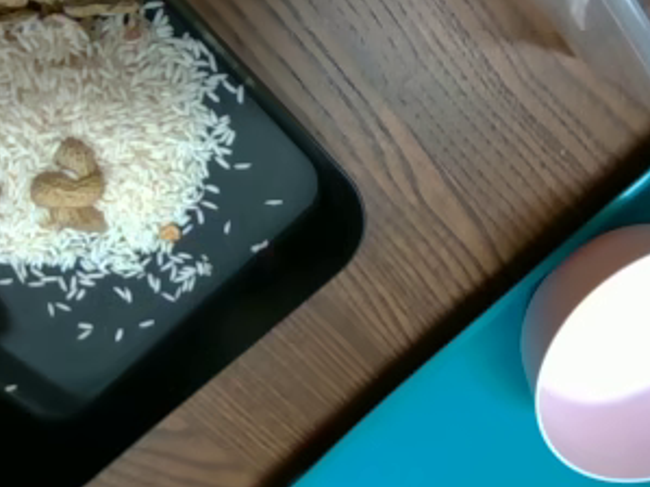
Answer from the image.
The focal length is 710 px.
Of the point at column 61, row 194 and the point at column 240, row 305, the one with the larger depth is the point at column 240, row 305.
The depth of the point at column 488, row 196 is 30.1 centimetres.
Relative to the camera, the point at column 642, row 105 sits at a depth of 29.6 centimetres.
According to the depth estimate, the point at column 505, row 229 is 30.9 centimetres from the camera.
